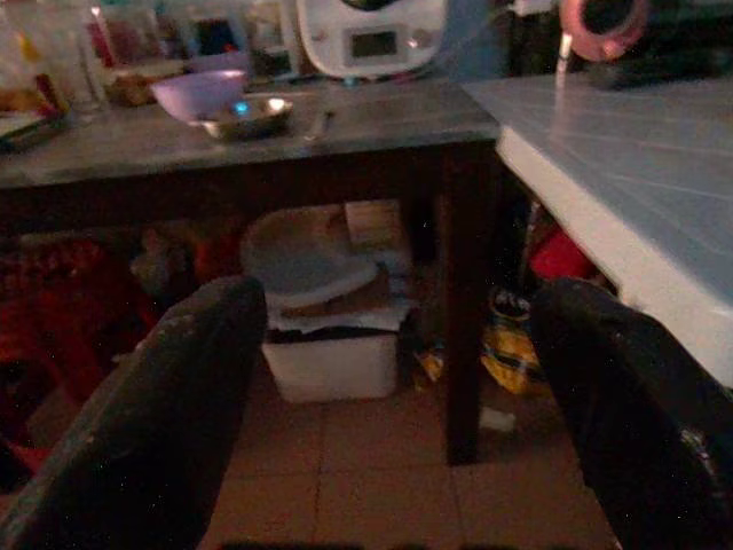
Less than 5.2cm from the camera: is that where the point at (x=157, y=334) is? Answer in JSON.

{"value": false}

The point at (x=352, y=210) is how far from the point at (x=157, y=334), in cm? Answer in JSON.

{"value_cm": 95.8}

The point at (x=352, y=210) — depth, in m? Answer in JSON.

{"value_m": 1.018}

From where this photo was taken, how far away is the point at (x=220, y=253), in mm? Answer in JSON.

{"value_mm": 1165}

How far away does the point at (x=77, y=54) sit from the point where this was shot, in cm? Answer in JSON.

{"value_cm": 94.9}

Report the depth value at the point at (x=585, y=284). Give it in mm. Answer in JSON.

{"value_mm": 91}

